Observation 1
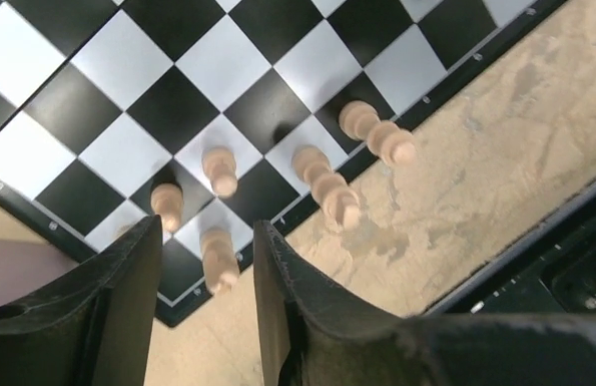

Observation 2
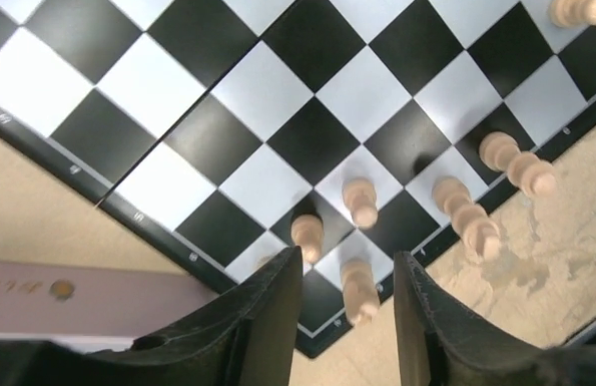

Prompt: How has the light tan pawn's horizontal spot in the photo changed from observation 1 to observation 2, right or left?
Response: Right.

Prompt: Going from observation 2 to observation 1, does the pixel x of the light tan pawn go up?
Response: No.

